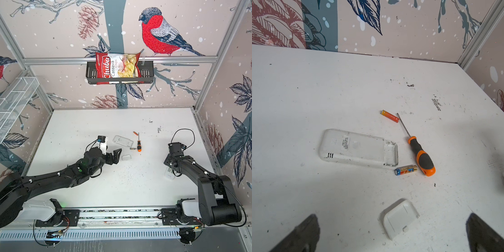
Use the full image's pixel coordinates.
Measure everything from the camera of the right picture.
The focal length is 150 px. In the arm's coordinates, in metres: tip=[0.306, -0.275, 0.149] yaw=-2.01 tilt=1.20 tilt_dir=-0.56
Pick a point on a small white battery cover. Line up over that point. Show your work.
Small white battery cover: pixel (400, 217)
Where the gripper would land: (356, 250)
Error right in the image ≈ 0.059 m
Error up in the image ≈ 0.037 m
Image right, in the arm's axes = (cos(yaw), sin(yaw)) = (cos(-2.01), sin(-2.01)) = (-0.425, -0.905)
Image up, in the arm's axes = (-sin(yaw), cos(yaw)) = (0.905, -0.425)
Move = error right × image right + error up × image up = 0.059 × (-0.425, -0.905) + 0.037 × (0.905, -0.425) = (0.008, -0.069) m
Goal = tip + move = (0.306, -0.275) + (0.008, -0.069) = (0.314, -0.344) m
Distance to move = √(0.008² + (-0.069)²) = 0.069 m
Lined up before the move (within 0.02 m)? 0.069 ≥ 0.02, so no
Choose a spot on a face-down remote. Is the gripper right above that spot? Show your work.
Face-down remote: pixel (356, 148)
Where the gripper would land: (356, 250)
Error right in the image ≈ -0.022 m
Error up in the image ≈ 0.128 m
Image right, in the arm's axes = (cos(yaw), sin(yaw)) = (cos(-2.01), sin(-2.01)) = (-0.425, -0.905)
Image up, in the arm's axes = (-sin(yaw), cos(yaw)) = (0.905, -0.425)
Move = error right × image right + error up × image up = -0.022 × (-0.425, -0.905) + 0.128 × (0.905, -0.425) = (0.125, -0.034) m
Goal = tip + move = (0.306, -0.275) + (0.125, -0.034) = (0.431, -0.309) m
Distance to move = √(0.125² + (-0.034)²) = 0.130 m
Lined up (within 0.02 m)? 0.130 ≥ 0.02, so no
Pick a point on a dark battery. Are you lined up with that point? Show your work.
Dark battery: pixel (406, 170)
Where the gripper would land: (356, 250)
Error right in the image ≈ 0.070 m
Error up in the image ≈ 0.108 m
Image right, in the arm's axes = (cos(yaw), sin(yaw)) = (cos(-2.01), sin(-2.01)) = (-0.425, -0.905)
Image up, in the arm's axes = (-sin(yaw), cos(yaw)) = (0.905, -0.425)
Move = error right × image right + error up × image up = 0.070 × (-0.425, -0.905) + 0.108 × (0.905, -0.425) = (0.068, -0.109) m
Goal = tip + move = (0.306, -0.275) + (0.068, -0.109) = (0.374, -0.384) m
Distance to move = √(0.068² + (-0.109)²) = 0.128 m
Lined up (within 0.02 m)? 0.128 ≥ 0.02, so no
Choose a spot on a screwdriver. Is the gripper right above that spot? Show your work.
Screwdriver: pixel (421, 155)
Where the gripper would land: (356, 250)
Error right in the image ≈ 0.097 m
Error up in the image ≈ 0.135 m
Image right, in the arm's axes = (cos(yaw), sin(yaw)) = (cos(-2.01), sin(-2.01)) = (-0.425, -0.905)
Image up, in the arm's axes = (-sin(yaw), cos(yaw)) = (0.905, -0.425)
Move = error right × image right + error up × image up = 0.097 × (-0.425, -0.905) + 0.135 × (0.905, -0.425) = (0.081, -0.145) m
Goal = tip + move = (0.306, -0.275) + (0.081, -0.145) = (0.387, -0.420) m
Distance to move = √(0.081² + (-0.145)²) = 0.166 m
Lined up (within 0.02 m)? 0.166 ≥ 0.02, so no
